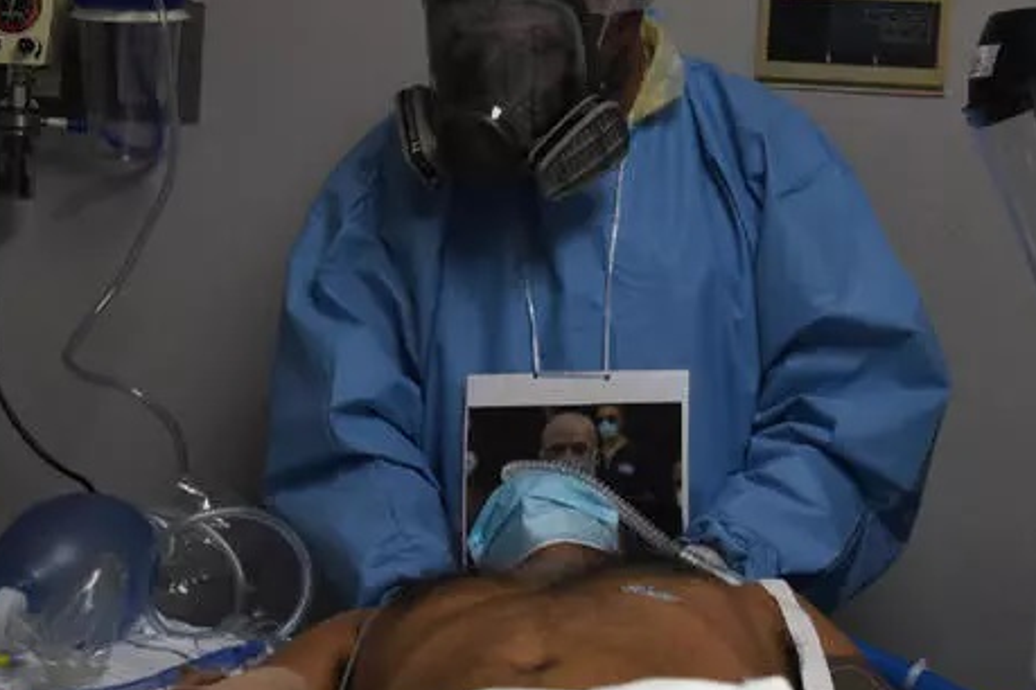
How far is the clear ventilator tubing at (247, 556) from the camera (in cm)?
224.6
